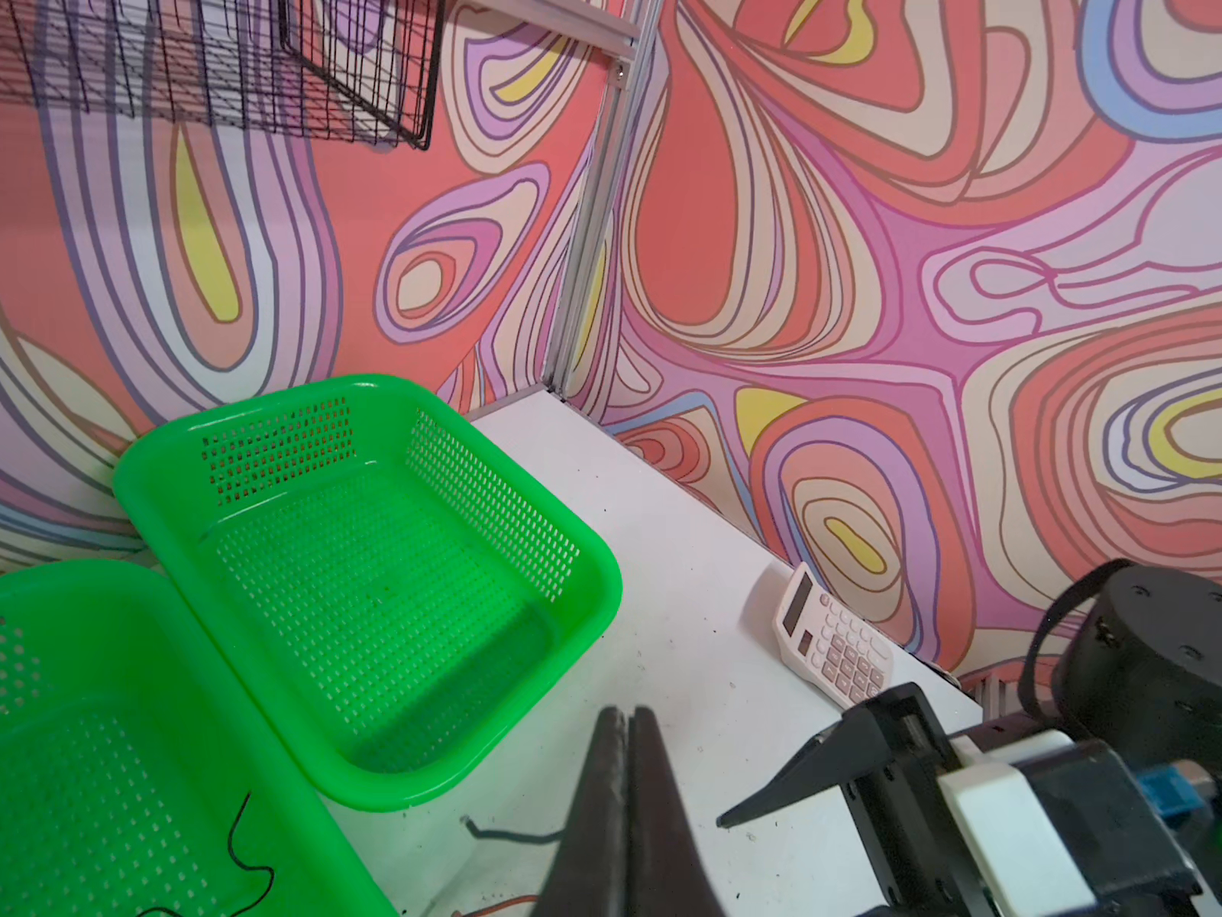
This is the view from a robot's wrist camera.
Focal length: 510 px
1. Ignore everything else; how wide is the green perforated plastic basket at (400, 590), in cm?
~26.6 cm
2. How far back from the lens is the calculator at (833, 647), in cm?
~57.4 cm
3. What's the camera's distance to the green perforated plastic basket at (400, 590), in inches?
~19.2 in
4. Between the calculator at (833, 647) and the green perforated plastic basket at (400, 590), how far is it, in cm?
~46.3 cm
